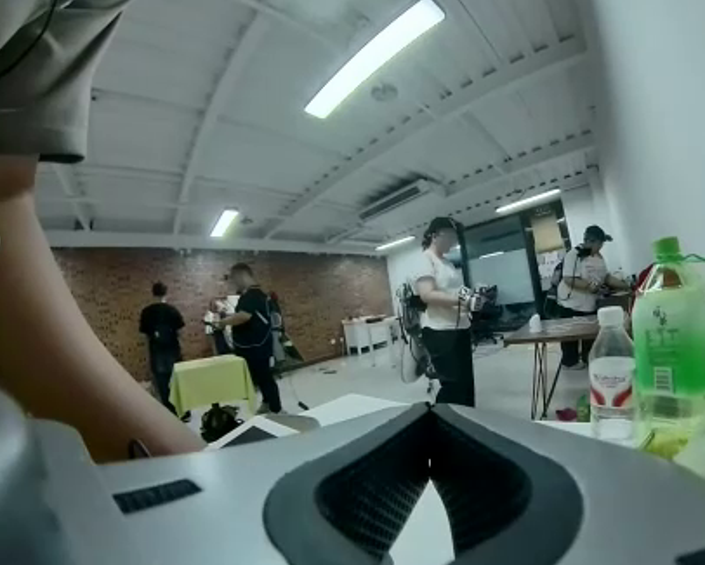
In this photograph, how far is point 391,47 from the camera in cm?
120.8

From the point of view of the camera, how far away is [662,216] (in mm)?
758

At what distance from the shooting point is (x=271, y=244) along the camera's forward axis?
17.413 feet

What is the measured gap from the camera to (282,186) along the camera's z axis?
145.28 inches

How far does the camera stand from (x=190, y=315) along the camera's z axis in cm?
430.3

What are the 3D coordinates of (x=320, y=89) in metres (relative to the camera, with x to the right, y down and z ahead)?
(-0.282, -1.278, 1.570)

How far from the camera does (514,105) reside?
6.774 ft

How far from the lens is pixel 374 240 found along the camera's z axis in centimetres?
550.5

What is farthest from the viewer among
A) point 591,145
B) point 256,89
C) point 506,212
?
point 506,212

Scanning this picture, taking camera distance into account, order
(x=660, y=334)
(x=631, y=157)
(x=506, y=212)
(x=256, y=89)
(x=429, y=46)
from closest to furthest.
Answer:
(x=660, y=334), (x=631, y=157), (x=429, y=46), (x=256, y=89), (x=506, y=212)

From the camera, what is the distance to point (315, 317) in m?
5.488

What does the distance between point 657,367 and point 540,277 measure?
4.789 metres

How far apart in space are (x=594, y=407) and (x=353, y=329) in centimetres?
527.3

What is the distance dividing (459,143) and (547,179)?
2257mm

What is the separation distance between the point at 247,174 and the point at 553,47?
3544 millimetres

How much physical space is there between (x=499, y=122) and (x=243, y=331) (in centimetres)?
347.4

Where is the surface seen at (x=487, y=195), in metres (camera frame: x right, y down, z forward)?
(2.385, -1.616, 4.172)

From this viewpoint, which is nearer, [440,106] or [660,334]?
[660,334]

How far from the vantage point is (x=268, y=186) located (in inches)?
143.71

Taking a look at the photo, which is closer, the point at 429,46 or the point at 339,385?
the point at 429,46

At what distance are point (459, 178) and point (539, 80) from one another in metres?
2.107

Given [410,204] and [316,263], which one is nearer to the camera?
[410,204]

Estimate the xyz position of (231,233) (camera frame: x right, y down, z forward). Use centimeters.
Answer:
(-227.5, -87.9, 492.0)
